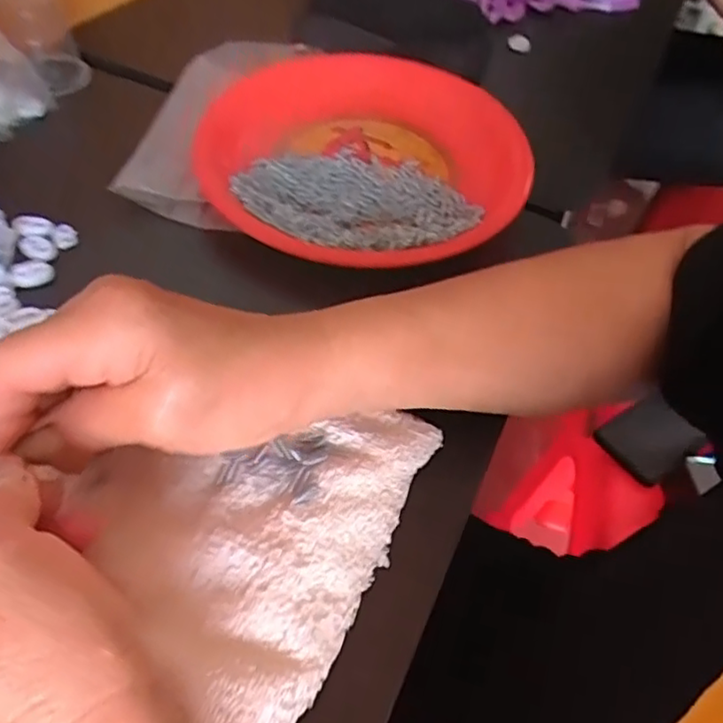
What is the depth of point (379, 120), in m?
0.429
